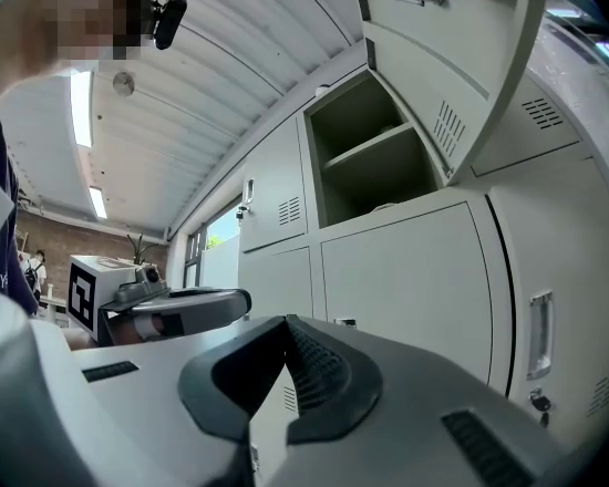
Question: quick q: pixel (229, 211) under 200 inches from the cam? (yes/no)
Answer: yes

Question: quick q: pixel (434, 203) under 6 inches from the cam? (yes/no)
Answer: no

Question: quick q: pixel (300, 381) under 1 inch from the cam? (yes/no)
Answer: no

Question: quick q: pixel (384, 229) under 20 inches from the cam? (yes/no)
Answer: yes

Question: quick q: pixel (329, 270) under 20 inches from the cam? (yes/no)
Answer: yes

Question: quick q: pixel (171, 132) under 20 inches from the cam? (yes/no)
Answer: no

